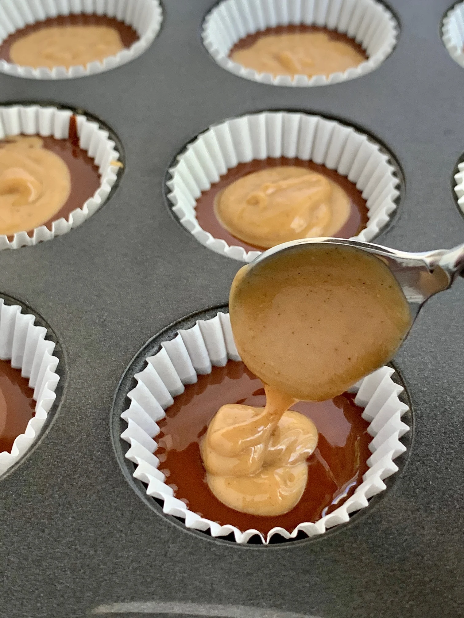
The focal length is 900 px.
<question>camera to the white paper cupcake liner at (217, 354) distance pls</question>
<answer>about 23.7 centimeters</answer>
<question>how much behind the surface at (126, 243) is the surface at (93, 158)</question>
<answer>about 4.4 centimeters</answer>
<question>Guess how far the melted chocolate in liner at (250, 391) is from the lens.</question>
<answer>about 23.5 centimeters</answer>
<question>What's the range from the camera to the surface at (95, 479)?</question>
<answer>about 20.6 centimeters</answer>
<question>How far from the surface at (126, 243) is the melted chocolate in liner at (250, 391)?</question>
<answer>about 5.3 centimeters</answer>
